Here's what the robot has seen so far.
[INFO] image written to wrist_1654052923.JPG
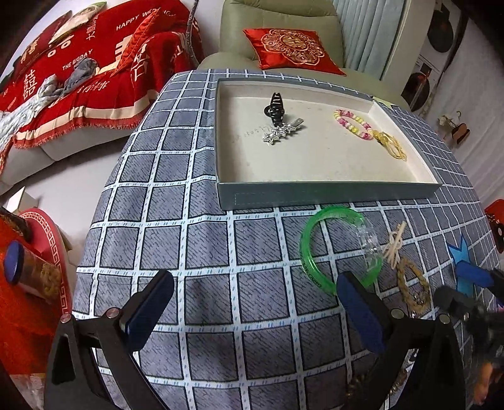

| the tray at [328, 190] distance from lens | 152 mm. |
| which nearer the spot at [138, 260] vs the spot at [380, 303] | The spot at [380, 303]. |
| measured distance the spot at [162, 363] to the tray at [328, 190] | 186 mm. |
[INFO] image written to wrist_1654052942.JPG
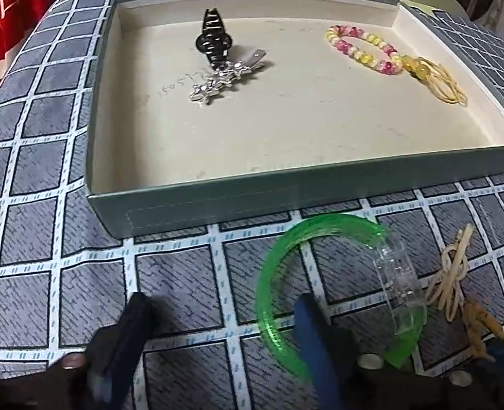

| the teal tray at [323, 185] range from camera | 138 mm. |
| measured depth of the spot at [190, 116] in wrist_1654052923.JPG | 226 mm. |
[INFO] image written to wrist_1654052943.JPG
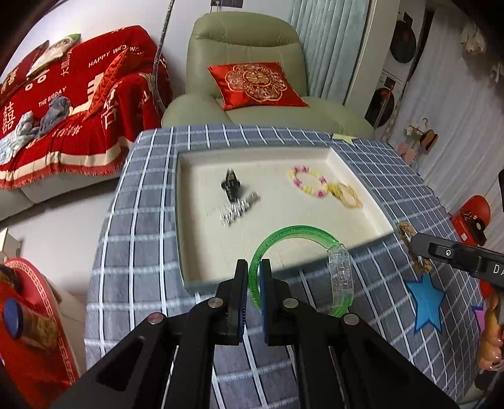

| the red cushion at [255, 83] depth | 775 mm. |
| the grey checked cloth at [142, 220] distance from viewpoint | 228 mm. |
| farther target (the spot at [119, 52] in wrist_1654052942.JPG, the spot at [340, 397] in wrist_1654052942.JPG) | The spot at [119, 52] in wrist_1654052942.JPG. |
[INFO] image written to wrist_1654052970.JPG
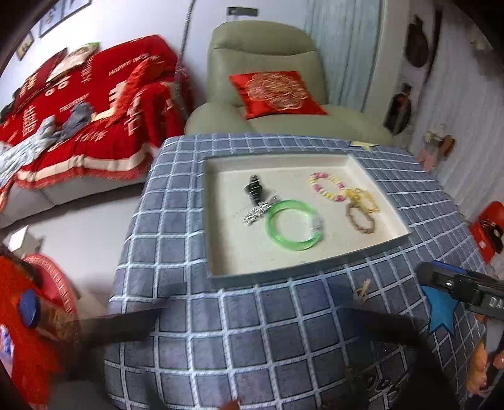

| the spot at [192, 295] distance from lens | 197 mm. |
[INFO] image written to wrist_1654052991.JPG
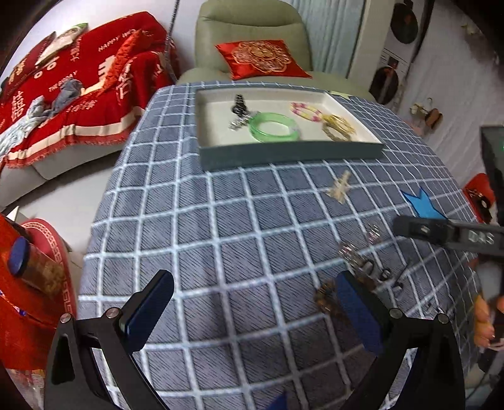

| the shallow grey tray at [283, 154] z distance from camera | 230 mm. |
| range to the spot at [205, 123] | 281 mm. |
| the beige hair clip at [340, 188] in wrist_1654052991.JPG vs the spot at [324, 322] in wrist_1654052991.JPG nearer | The spot at [324, 322] in wrist_1654052991.JPG. |
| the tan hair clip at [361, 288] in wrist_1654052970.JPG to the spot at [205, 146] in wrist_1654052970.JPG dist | 397 mm. |
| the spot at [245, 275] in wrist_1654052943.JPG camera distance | 107 mm. |
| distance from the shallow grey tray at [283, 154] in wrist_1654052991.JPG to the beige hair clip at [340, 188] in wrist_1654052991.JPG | 82 mm. |
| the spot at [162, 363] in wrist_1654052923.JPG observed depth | 97 mm. |
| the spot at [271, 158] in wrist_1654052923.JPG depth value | 194 mm. |
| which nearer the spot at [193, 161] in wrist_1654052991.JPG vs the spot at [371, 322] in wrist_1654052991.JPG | The spot at [371, 322] in wrist_1654052991.JPG. |
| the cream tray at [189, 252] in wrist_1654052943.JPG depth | 209 mm. |
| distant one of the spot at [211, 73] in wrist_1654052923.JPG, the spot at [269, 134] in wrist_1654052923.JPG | The spot at [211, 73] in wrist_1654052923.JPG. |
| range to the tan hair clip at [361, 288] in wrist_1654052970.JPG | 204 mm. |
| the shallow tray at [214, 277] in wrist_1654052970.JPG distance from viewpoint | 177 mm. |
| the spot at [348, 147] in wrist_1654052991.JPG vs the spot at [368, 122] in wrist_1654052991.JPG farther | The spot at [368, 122] in wrist_1654052991.JPG. |
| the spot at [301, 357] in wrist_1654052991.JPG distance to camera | 120 mm. |
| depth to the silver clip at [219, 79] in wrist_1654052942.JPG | 195 mm. |
